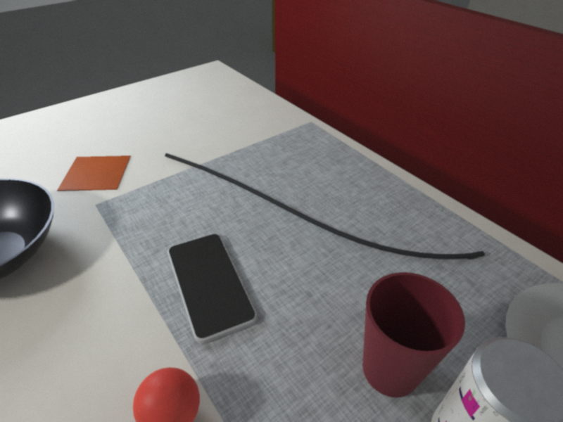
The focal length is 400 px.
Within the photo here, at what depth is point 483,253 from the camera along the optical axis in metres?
0.51

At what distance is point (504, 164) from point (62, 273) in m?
0.73

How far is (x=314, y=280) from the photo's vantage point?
19.01 inches

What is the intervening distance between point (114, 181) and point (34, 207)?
12.0 centimetres

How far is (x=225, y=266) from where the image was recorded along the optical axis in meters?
0.49

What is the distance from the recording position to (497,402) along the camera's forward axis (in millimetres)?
258

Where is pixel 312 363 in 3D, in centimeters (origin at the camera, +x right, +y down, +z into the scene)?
(3.2, 15.6, 40.4)

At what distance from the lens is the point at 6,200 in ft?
1.79

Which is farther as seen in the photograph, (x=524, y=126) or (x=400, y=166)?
(x=400, y=166)

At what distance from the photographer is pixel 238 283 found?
0.47 meters

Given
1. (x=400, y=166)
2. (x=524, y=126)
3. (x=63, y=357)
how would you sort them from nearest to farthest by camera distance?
(x=63, y=357), (x=524, y=126), (x=400, y=166)

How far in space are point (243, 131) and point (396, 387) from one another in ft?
1.72

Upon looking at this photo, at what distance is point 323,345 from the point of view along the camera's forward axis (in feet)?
1.37

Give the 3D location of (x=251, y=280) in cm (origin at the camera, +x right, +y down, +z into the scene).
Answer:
(-3.6, 8.5, 48.2)

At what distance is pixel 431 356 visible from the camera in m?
0.30

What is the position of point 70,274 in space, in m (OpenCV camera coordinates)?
(-0.260, 0.079, 0.488)

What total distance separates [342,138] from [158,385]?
0.53 m

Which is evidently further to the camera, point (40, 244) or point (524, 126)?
point (524, 126)

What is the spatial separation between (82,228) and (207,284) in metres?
0.21

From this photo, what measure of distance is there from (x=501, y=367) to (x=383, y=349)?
0.08 metres

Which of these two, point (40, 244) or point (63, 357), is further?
point (40, 244)

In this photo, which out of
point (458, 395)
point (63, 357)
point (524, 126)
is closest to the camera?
point (458, 395)

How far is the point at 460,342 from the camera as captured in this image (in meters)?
0.42
